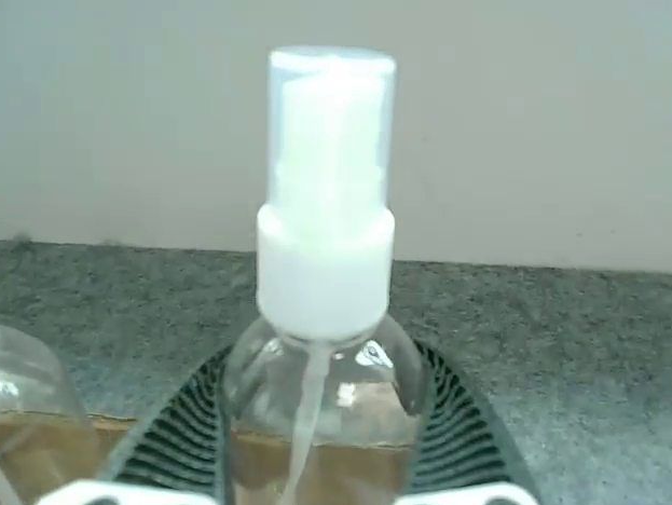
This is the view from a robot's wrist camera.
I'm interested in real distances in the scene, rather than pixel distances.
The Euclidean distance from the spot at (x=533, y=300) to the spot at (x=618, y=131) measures 9.5 centimetres.
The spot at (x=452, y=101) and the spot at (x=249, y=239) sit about 14.4 centimetres from each other.
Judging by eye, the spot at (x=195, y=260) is 30.2 centimetres from the camera.
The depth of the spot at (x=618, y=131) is 24.0 centimetres.
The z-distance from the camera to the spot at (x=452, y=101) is 24.3 centimetres.
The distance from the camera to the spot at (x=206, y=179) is 28.6 centimetres.
